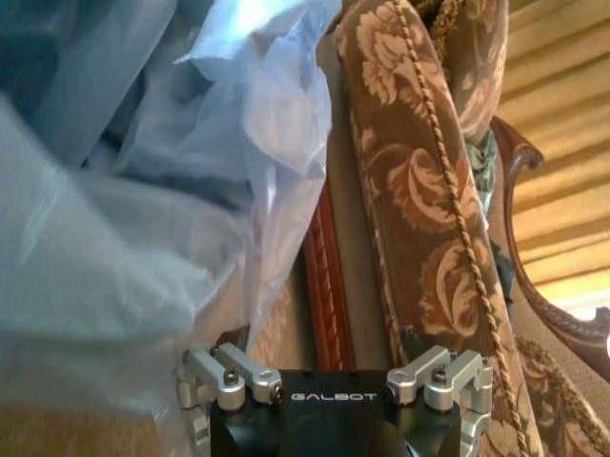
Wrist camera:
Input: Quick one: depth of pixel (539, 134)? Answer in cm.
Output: 192.1 cm
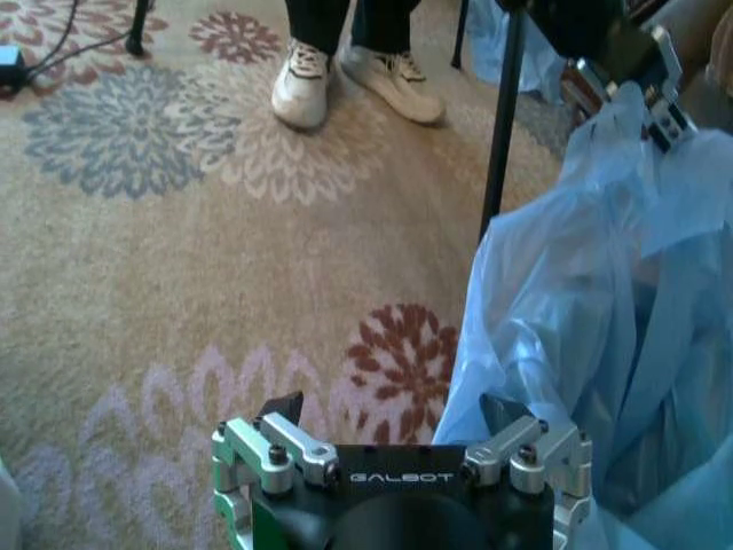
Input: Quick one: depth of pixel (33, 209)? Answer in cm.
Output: 52.2 cm
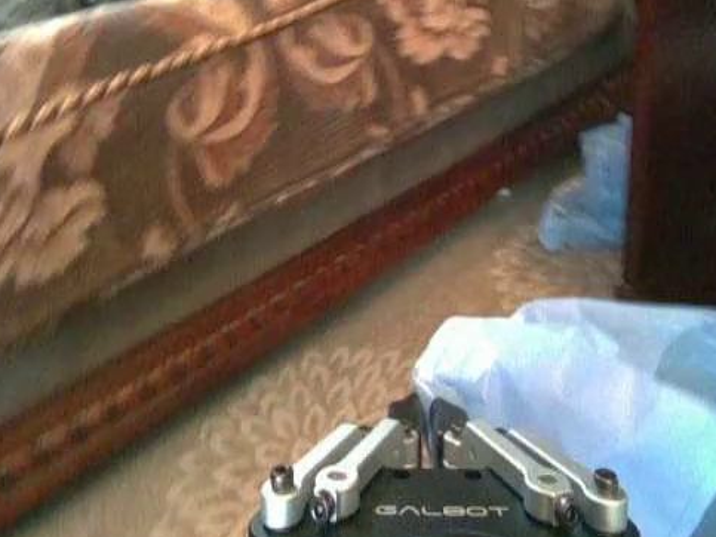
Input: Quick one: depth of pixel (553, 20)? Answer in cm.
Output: 85.6 cm
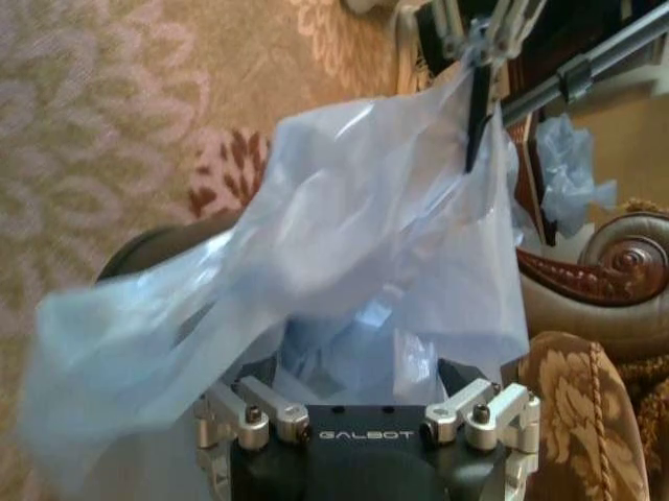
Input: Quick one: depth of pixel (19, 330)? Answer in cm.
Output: 34.2 cm
